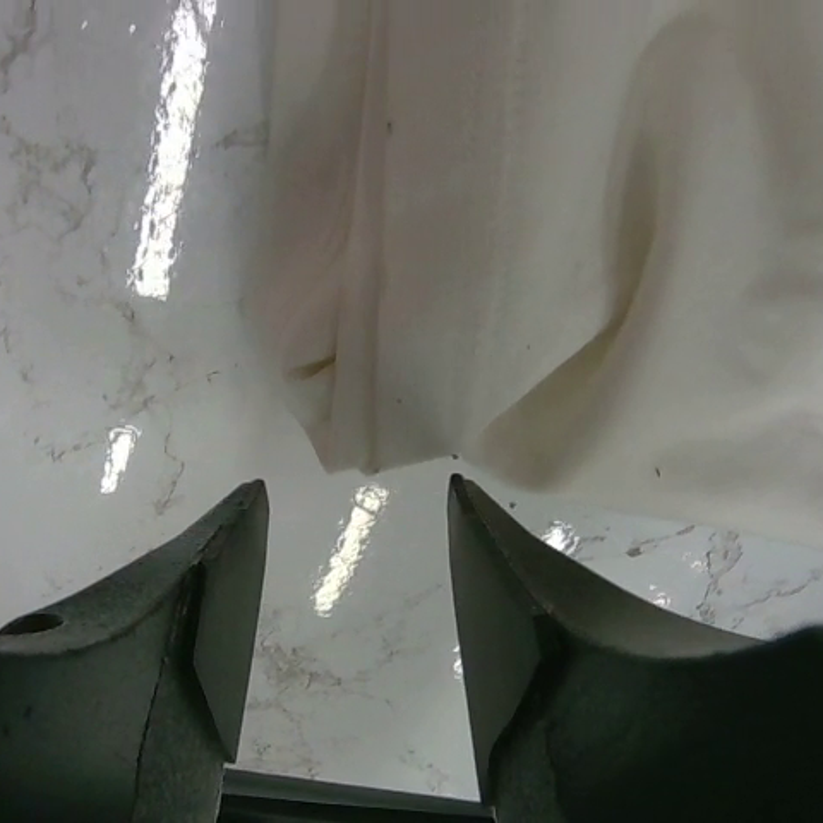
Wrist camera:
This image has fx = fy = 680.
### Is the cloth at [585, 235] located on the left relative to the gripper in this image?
Nope

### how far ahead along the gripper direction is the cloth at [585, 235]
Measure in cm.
Estimated 2.4 cm.

